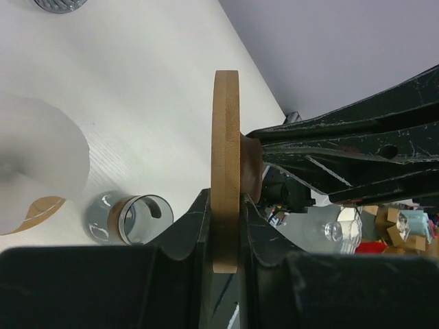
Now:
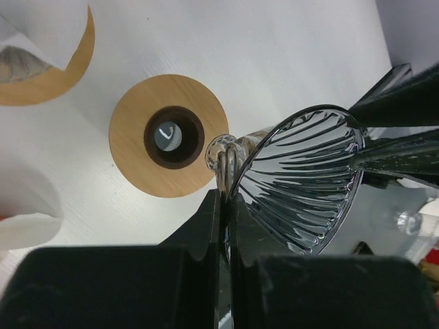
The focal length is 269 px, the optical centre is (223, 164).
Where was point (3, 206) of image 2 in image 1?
out of view
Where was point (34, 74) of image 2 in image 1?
[52, 205]
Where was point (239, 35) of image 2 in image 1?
[169, 120]
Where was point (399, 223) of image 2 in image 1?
[326, 233]
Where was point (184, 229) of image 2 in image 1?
on the gripper
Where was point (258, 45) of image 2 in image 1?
[184, 124]
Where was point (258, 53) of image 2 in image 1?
[186, 129]
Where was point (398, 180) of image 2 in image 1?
[313, 205]
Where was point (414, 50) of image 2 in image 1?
[297, 102]
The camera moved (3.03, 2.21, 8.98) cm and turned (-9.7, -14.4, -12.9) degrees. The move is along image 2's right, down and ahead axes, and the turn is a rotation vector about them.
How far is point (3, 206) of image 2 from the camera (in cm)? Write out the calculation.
Match in image 1: out of view, so can't triangulate
Estimated depth ~ 31.7 cm
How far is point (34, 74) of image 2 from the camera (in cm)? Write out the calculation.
Match in image 1: (52, 205)
Lens distortion: small
Corrected for the turn = (52, 205) rotated by (9.7, 14.4, 12.9) degrees = (136, 130)
Disparity in x = 136 - 34 = 102 px
Pixels from centre = 136 - 223 = -87 px
Depth = (focal length * move right - pixels from centre * move ahead) / disparity = (269 * 3.03 - (-87) * 8.98) / 102 = (815.07 - (-781.26)) / 102 = 1596.33 / 102 = 15.7 cm
